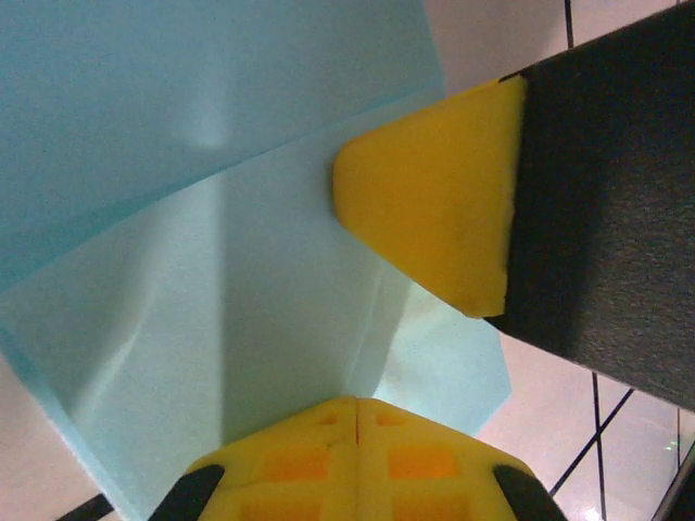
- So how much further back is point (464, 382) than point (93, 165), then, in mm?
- 59 mm
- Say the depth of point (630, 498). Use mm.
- 216 mm
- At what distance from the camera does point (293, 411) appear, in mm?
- 85 mm
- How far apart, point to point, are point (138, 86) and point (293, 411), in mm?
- 63 mm
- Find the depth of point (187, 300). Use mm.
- 70 mm
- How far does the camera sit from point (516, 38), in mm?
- 117 mm
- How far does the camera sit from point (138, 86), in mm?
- 63 mm
